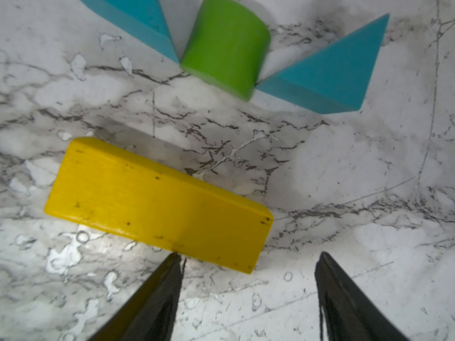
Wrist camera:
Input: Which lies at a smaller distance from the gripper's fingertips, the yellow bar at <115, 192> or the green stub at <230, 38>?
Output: the yellow bar
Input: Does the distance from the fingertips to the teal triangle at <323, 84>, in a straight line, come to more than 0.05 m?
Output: yep
